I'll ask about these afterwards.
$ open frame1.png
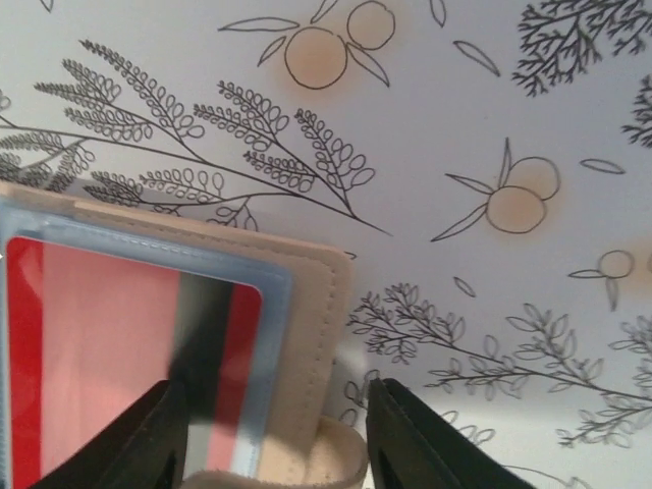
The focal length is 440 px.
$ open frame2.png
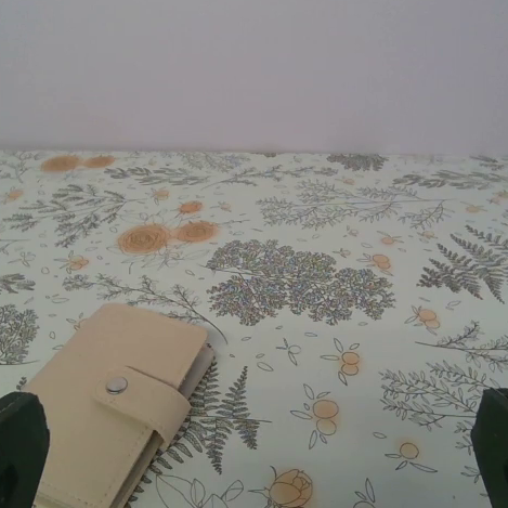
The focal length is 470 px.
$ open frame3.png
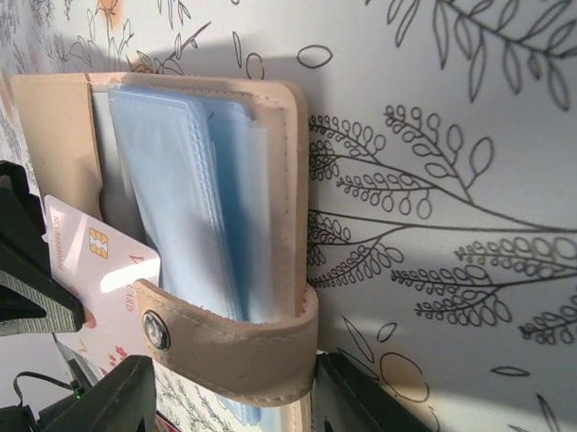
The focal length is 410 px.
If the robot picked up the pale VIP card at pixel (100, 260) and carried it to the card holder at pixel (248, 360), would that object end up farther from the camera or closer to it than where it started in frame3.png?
closer

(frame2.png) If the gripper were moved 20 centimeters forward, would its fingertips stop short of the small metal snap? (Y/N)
N.

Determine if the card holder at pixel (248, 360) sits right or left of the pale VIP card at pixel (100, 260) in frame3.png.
right

